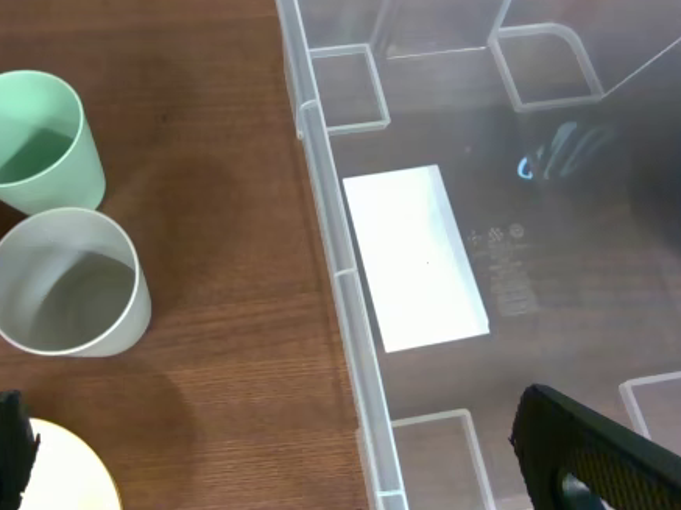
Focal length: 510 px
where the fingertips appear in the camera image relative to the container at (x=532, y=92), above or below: below
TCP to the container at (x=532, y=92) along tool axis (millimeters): 336
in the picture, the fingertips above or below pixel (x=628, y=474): above
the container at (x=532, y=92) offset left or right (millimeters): right: 200
